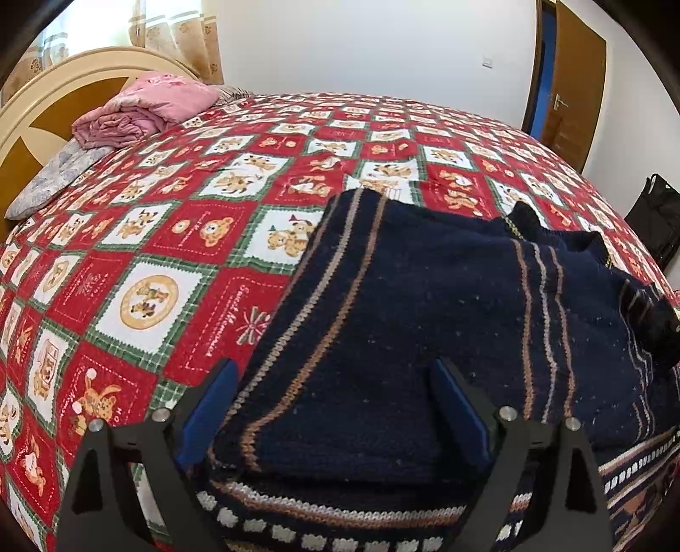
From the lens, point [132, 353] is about 0.117 m away.
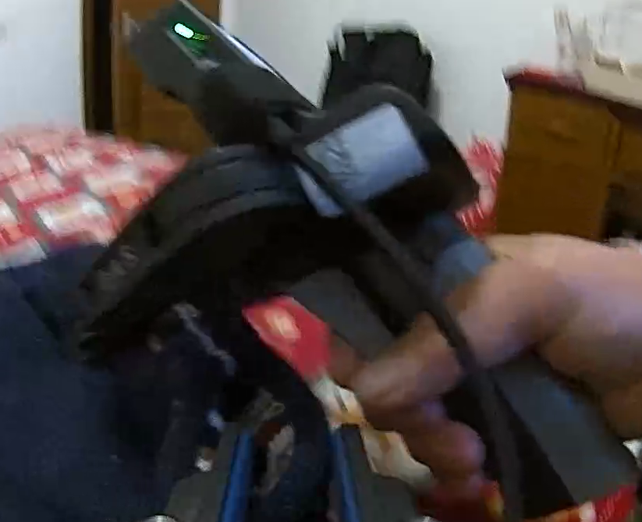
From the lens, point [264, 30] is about 2.102 m away.
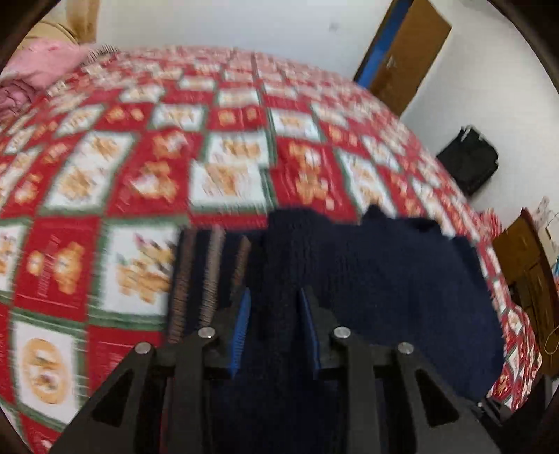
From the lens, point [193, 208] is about 0.162 m away.
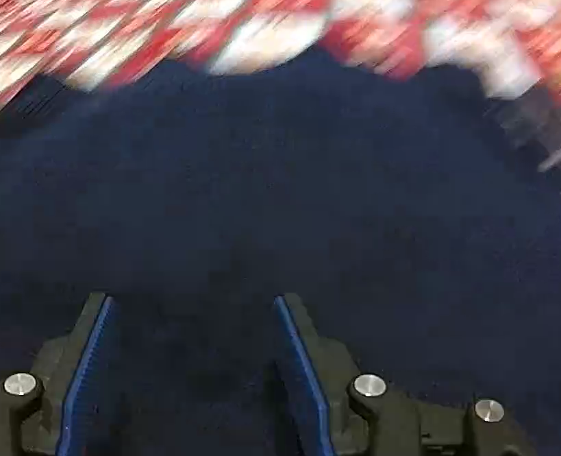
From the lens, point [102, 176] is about 0.204 m away.
